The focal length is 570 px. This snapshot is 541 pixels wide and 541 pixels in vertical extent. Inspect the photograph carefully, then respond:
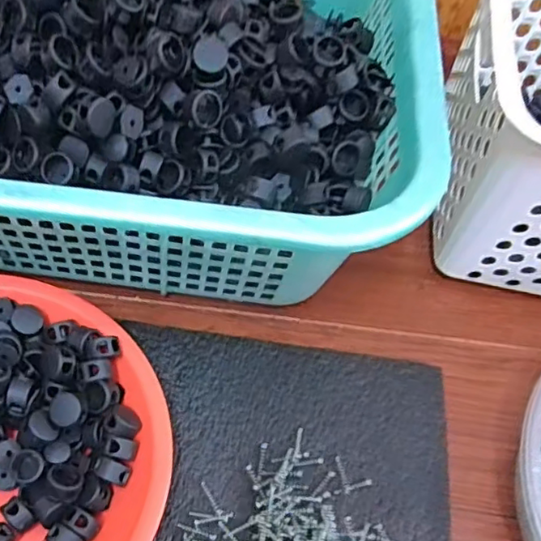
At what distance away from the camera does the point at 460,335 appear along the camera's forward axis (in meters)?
0.369

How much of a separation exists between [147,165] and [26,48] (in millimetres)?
82

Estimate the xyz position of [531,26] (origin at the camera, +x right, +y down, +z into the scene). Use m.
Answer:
(0.162, -0.149, 0.464)

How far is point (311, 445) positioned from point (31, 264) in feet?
0.610

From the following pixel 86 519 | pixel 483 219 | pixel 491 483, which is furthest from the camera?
pixel 483 219

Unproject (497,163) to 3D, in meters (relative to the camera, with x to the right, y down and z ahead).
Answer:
(0.107, -0.046, 0.329)

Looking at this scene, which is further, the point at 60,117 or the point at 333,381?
the point at 333,381

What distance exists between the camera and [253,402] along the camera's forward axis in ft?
1.001

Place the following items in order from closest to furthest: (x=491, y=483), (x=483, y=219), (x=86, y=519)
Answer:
1. (x=86, y=519)
2. (x=491, y=483)
3. (x=483, y=219)

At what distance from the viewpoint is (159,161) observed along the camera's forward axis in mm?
295

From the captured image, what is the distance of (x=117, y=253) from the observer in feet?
1.004

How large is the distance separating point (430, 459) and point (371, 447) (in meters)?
0.031

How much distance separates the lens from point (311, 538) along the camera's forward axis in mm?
257

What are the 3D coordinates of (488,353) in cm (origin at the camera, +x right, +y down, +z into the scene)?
(12.5, 5.4, 36.5)

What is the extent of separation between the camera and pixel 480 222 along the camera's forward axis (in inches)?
13.75

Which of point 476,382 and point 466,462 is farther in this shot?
point 476,382

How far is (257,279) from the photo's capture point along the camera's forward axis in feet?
1.046

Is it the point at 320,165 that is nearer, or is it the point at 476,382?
the point at 320,165

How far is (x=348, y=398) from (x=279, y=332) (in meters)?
0.059

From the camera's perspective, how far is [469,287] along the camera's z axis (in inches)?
15.49

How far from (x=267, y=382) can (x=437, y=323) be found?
11.8 centimetres

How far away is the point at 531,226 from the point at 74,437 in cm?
26.0

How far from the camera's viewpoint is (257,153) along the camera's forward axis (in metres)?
0.314
